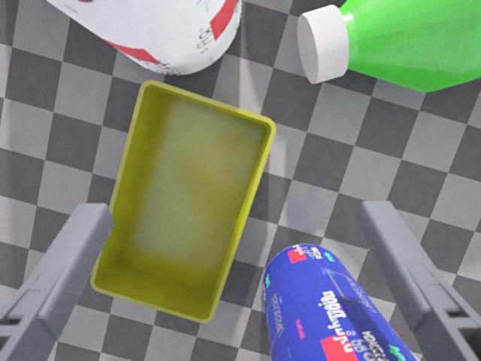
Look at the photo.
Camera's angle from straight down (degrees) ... 9
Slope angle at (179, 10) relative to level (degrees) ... 90
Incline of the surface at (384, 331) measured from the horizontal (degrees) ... 90
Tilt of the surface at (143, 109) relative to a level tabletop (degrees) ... 90
